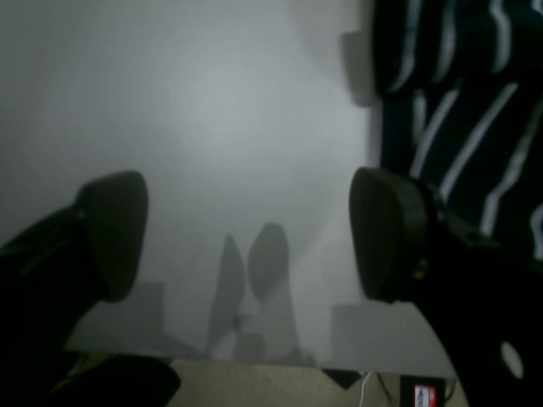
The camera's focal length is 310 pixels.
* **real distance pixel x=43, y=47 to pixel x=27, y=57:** 0.5 inches
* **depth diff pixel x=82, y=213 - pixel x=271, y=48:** -4.9 inches
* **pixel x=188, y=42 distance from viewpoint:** 7.8 inches
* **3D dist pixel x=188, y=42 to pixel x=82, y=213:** 6.6 inches
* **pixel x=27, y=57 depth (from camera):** 8.2 inches
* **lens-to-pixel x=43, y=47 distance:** 8.1 inches
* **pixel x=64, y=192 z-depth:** 8.1 inches
